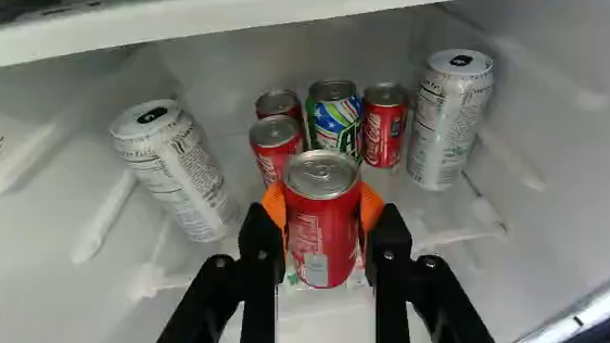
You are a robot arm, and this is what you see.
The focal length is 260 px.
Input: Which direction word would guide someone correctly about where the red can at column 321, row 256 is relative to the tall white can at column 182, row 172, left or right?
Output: Right
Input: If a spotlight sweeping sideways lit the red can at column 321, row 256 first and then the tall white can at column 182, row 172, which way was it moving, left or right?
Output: Left
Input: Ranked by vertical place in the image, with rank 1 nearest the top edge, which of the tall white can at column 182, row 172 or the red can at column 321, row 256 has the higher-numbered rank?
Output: The red can
